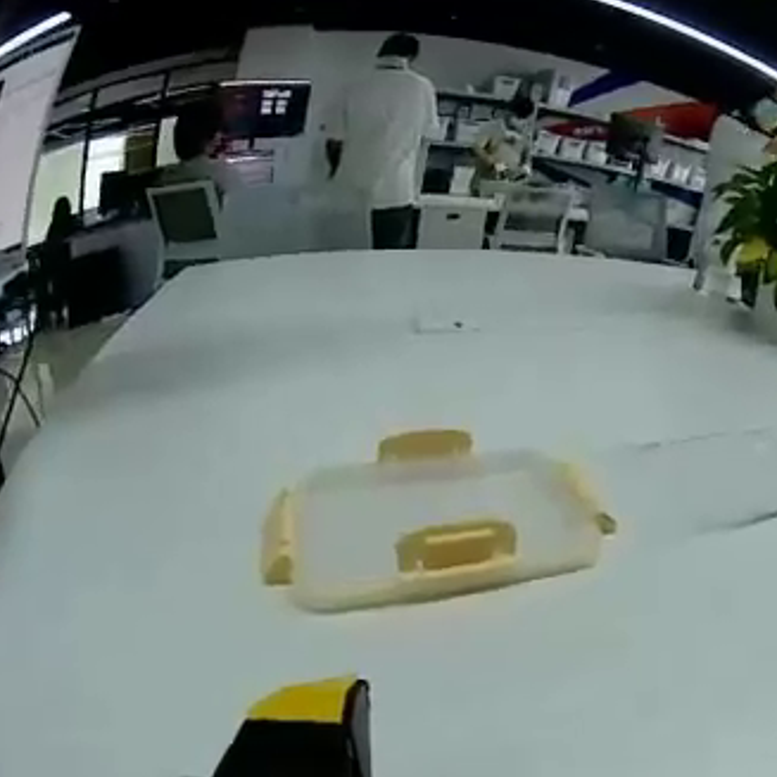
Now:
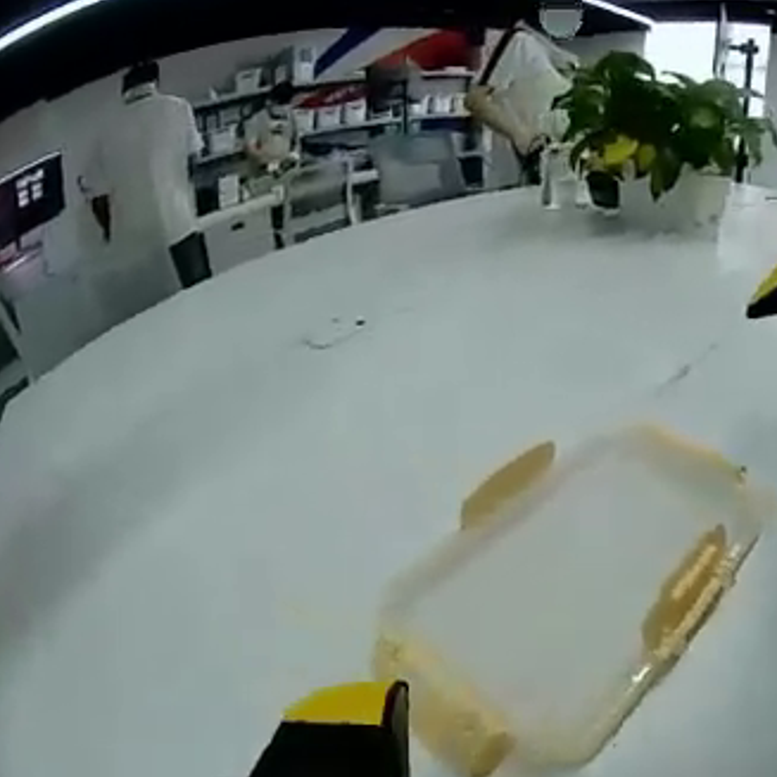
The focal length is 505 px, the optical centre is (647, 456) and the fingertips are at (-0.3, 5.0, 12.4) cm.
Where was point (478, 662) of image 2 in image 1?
[319, 532]
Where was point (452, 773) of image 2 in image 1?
[255, 573]
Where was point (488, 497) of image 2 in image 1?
[401, 449]
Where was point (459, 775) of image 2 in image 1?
[261, 575]
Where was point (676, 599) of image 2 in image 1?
[430, 544]
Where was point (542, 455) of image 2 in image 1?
[455, 439]
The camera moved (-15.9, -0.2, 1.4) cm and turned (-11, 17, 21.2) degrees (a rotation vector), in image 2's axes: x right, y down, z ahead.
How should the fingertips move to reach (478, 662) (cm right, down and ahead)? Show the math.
In image 1: (319, 532)
Lens distortion: too large to triangulate
Depth by eye ≈ 17.8 cm
Right of the camera ≈ -6.6 cm
Down from the camera ≈ 8.0 cm
From the fingertips = (right, down, depth) − fingertips = (-6.6, 8.0, 17.8) − (-0.3, 5.0, 12.4) = (-6.3, 3.0, 5.4) cm
Is that point where the fingertips would close? no
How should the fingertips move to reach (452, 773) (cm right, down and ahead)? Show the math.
In image 1: (255, 573)
Lens distortion: too large to triangulate
Depth by eye ≈ 14.1 cm
Right of the camera ≈ -6.8 cm
Down from the camera ≈ 11.0 cm
From the fingertips = (right, down, depth) − fingertips = (-6.8, 11.0, 14.1) − (-0.3, 5.0, 12.4) = (-6.5, 6.0, 1.7) cm
Is that point where the fingertips would close? no
